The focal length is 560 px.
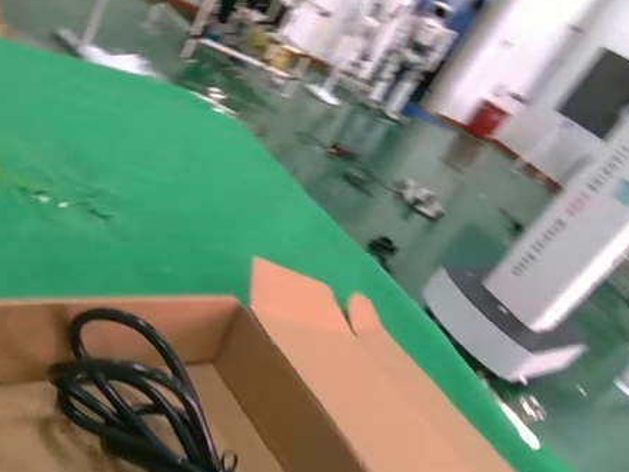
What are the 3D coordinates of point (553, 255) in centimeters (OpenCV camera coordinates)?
(93.1, 7.9, 225.4)

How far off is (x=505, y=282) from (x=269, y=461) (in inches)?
85.92

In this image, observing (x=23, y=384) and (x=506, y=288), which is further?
(x=506, y=288)

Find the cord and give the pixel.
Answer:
(157, 421)

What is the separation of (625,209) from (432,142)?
14.029ft

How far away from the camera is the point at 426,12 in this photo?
5907mm

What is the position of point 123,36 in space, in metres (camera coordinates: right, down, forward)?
(-1.311, -1.365, 3.849)

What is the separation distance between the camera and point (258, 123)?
378.3 cm

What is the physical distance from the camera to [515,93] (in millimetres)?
6856

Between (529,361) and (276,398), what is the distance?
1990 mm

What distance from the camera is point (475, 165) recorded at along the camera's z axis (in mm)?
6384

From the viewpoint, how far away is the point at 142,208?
0.52 metres

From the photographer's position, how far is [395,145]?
533.4 centimetres

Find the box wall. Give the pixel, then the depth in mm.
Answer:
(299, 421), 340 mm

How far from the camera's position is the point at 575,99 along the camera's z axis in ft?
21.33

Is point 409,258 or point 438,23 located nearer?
point 409,258

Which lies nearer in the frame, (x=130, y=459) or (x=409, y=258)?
(x=130, y=459)

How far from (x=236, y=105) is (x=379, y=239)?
1.51 m

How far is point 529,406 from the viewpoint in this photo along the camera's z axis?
7.790 feet
